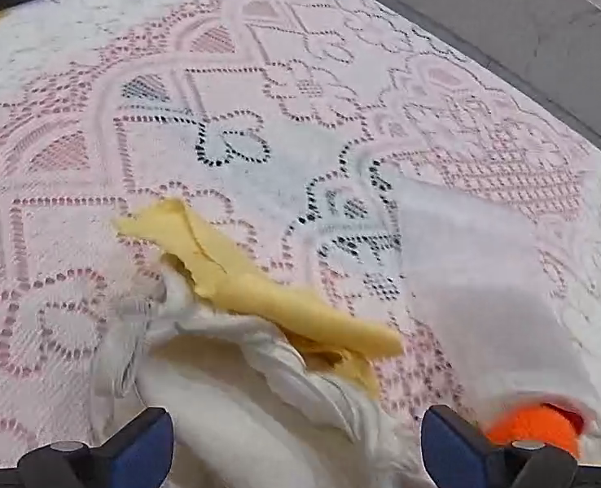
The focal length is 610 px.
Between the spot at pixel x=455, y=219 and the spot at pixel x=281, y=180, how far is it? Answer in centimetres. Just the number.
9.6
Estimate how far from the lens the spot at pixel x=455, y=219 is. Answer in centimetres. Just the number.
31.5
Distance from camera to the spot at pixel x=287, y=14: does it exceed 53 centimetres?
nope
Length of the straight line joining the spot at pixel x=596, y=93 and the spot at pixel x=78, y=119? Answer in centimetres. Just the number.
149.7
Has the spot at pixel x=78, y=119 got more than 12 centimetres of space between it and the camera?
yep
